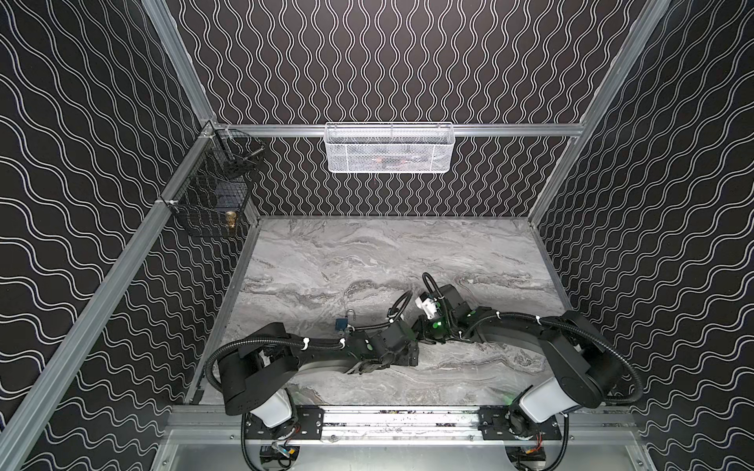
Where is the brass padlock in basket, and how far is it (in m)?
(231, 215), 0.826 m
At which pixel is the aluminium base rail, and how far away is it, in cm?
(339, 426), 76.8 cm
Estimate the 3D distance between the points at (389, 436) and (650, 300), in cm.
72.0
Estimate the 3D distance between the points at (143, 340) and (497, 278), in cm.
104.3
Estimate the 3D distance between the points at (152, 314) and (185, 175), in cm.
36.3
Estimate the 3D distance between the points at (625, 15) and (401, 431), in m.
1.187
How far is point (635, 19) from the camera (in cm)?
73.4
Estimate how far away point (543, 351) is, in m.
0.485
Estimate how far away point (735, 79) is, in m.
0.539
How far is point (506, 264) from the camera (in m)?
1.078
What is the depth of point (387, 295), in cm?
99.5
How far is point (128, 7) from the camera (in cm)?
63.5
